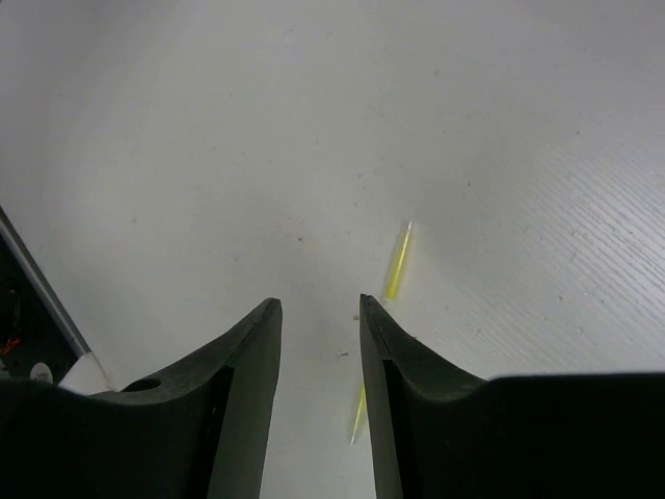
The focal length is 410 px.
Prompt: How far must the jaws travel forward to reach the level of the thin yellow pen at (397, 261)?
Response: 0.091m.

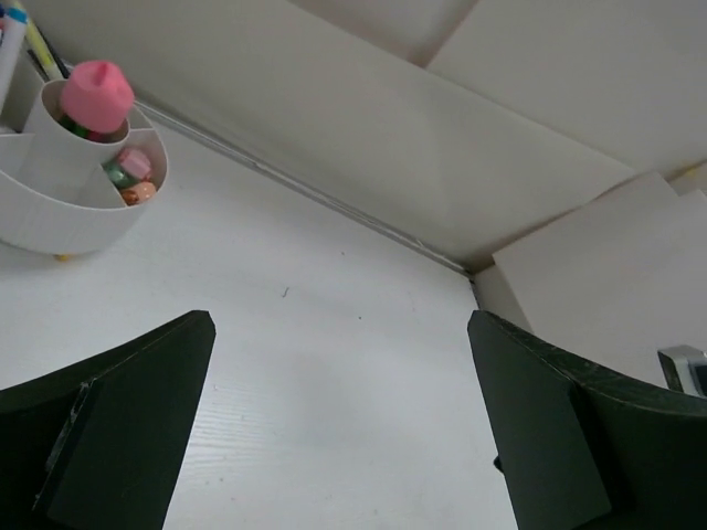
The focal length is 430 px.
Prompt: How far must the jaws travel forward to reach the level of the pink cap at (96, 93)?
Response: 0.209m.

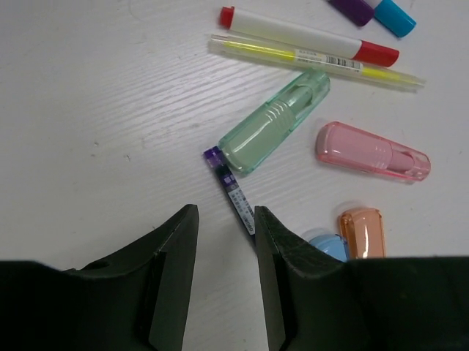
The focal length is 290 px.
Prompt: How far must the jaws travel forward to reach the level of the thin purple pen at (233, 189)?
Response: 0.024m.

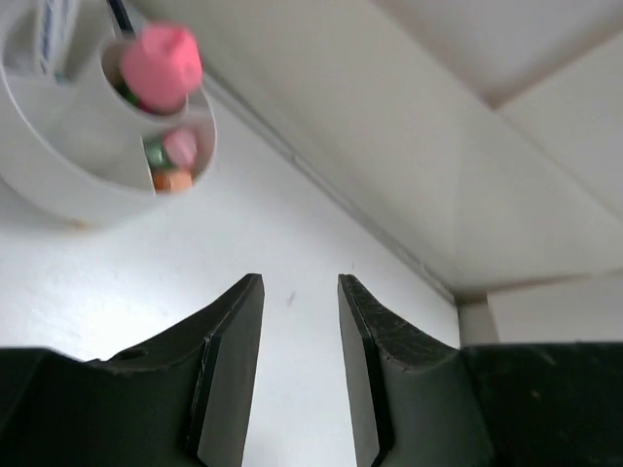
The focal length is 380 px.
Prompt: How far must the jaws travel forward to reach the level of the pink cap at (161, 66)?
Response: 0.141m.

